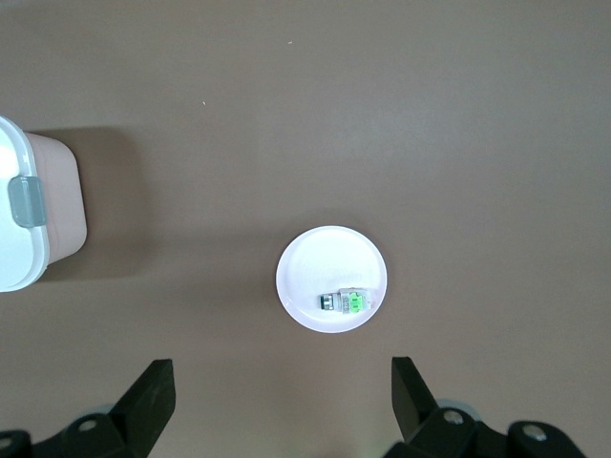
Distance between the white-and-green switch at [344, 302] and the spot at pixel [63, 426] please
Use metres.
Roughly 0.584 m.

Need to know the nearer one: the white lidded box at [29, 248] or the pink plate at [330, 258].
The white lidded box.

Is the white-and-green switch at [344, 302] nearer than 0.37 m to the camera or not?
Nope.

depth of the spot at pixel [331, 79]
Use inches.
Roughly 23.0 in.

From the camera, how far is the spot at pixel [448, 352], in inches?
Roughly 25.4 in.

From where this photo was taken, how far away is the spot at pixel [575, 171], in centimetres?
Roughly 59.2 cm.

